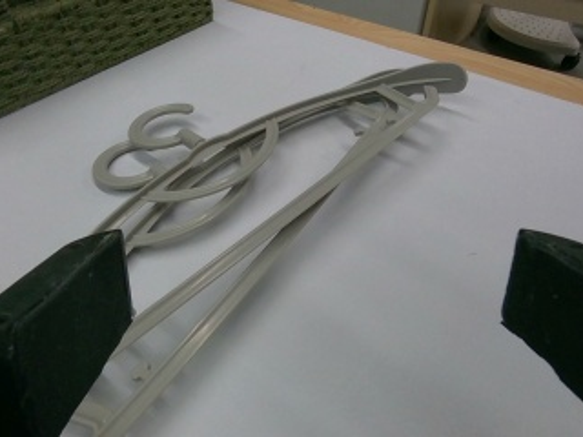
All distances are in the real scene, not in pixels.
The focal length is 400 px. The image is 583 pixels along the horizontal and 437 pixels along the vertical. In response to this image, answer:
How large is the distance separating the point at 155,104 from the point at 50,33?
120 millimetres

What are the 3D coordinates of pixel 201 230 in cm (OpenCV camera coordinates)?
(-6.1, 0.8, 26.7)

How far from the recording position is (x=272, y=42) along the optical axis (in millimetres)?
458

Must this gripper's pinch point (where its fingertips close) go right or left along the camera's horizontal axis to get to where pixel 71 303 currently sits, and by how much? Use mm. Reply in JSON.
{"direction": "left", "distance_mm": 44}

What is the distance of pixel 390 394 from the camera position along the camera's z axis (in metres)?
0.19

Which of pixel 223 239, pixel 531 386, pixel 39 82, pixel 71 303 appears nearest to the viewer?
pixel 71 303

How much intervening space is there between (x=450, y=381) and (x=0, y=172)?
1.166 feet

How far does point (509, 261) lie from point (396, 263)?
69 mm

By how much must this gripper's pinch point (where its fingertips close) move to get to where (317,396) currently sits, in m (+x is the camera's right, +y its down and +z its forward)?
(0.007, 0.080, 0.080)

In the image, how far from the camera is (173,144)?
0.31 m

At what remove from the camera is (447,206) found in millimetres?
278

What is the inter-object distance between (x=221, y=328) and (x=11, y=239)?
166 millimetres

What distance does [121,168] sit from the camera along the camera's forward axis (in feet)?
1.03

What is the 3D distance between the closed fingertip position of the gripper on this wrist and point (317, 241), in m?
0.15

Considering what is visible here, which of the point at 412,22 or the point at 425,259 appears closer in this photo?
the point at 425,259

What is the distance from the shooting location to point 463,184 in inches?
11.51

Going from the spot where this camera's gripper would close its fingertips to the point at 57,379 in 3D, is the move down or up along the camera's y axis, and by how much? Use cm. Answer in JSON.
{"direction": "down", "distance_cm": 2.1}

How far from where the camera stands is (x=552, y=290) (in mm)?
81

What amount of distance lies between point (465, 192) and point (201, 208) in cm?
18.9

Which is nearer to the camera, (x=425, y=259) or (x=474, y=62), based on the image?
(x=425, y=259)

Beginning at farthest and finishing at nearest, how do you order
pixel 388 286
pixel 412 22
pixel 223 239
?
pixel 412 22 > pixel 223 239 > pixel 388 286

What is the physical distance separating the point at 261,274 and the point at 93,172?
17.4 centimetres

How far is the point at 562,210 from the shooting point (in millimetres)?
273

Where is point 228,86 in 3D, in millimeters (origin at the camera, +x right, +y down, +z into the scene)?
(-63, -133, 395)

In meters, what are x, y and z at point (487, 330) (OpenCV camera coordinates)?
(0.105, 0.060, 0.215)

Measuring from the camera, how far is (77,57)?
39.5 cm

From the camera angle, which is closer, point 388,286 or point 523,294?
point 523,294
